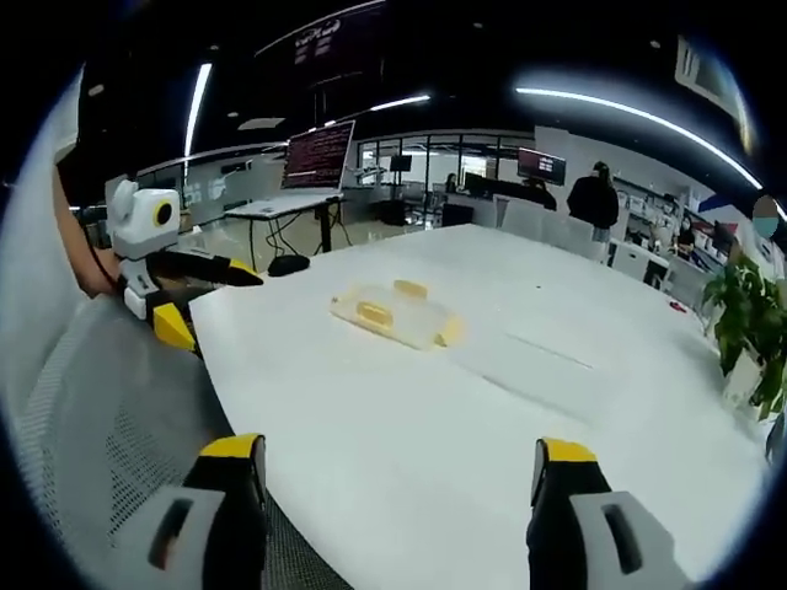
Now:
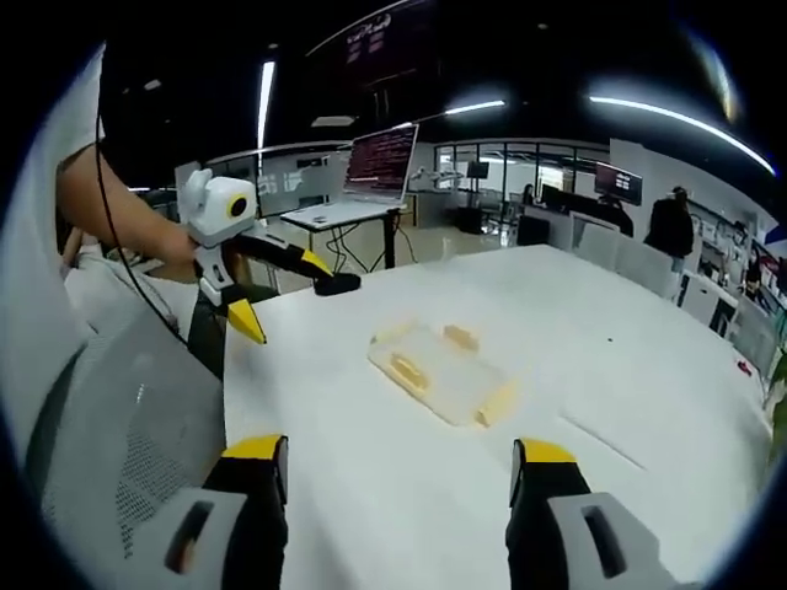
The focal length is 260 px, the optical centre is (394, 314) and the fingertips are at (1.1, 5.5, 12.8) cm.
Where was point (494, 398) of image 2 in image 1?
[449, 328]
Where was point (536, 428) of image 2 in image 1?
[489, 345]
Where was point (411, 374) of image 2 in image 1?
[376, 313]
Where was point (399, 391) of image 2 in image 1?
[364, 332]
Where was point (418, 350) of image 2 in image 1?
[376, 303]
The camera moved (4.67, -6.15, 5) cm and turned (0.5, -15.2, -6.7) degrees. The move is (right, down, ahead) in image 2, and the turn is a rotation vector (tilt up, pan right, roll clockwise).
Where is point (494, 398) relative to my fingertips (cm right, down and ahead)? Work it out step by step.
In image 1: (449, 328)
Lens distortion: too large to triangulate
Estimated depth ≈ 27.3 cm
Right of the camera ≈ 11.5 cm
Down from the camera ≈ 9.7 cm
From the fingertips = (right, down, depth) - fingertips = (11.5, 9.7, 27.3) - (1.1, 5.5, 12.8) = (10.4, 4.2, 14.5) cm
Would closing now pinch that exact spot? no
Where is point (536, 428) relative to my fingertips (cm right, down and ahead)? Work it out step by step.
In image 1: (489, 345)
Lens distortion: too large to triangulate
Estimated depth ≈ 23.2 cm
Right of the camera ≈ 15.4 cm
Down from the camera ≈ 12.3 cm
From the fingertips = (right, down, depth) - fingertips = (15.4, 12.3, 23.2) - (1.1, 5.5, 12.8) = (14.3, 6.8, 10.4) cm
Would closing now pinch that exact spot? no
